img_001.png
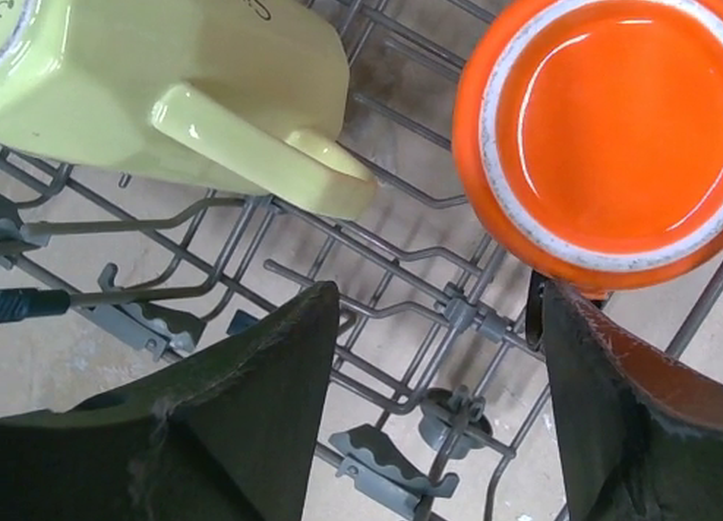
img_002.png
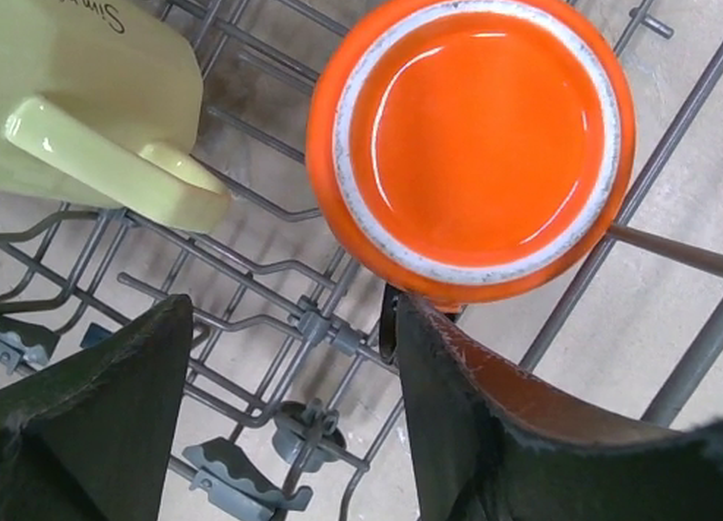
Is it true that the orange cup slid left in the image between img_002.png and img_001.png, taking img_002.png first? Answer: no
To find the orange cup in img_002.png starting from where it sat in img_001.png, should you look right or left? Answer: left
